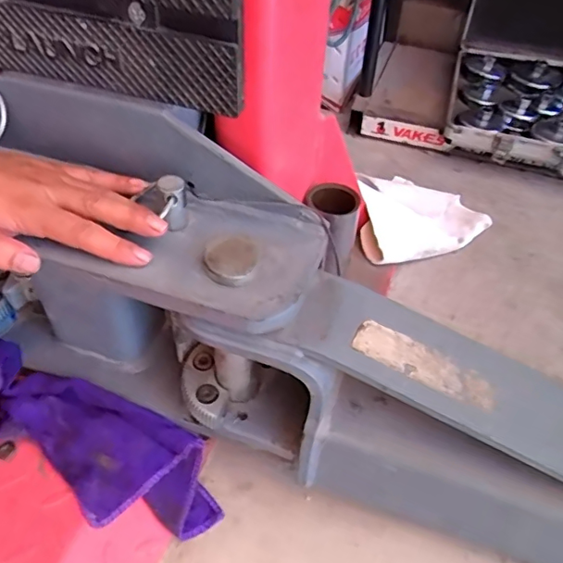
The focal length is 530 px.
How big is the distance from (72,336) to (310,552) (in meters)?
0.298

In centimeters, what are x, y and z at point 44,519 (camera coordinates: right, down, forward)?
(-19.5, 19.6, 44.0)

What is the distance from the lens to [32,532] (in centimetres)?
43.3

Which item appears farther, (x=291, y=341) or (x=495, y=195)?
(x=495, y=195)

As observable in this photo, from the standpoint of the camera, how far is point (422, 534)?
47.4cm

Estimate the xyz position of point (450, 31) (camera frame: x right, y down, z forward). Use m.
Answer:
(0.346, -0.511, 1.091)

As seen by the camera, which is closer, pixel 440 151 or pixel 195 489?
pixel 195 489

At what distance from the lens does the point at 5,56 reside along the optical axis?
0.410 metres

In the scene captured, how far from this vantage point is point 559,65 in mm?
1006

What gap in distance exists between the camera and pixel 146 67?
1.239ft

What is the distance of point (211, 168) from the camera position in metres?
0.414

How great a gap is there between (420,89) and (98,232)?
80.6 cm

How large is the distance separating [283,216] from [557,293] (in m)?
0.449

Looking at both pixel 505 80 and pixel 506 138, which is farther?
pixel 505 80

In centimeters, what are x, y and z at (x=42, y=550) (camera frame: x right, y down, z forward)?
(-18.9, 21.3, 42.2)

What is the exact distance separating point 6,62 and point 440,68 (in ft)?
2.887

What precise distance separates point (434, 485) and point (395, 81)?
0.820m

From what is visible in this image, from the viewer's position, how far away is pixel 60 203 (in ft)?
1.274

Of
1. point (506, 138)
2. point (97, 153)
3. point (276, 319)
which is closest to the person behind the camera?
point (276, 319)

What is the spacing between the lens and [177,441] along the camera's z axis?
0.484 metres

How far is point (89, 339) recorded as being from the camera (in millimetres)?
514

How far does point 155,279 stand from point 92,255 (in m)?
0.051

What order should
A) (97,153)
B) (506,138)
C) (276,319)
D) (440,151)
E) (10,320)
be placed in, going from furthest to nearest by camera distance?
(440,151), (506,138), (10,320), (97,153), (276,319)
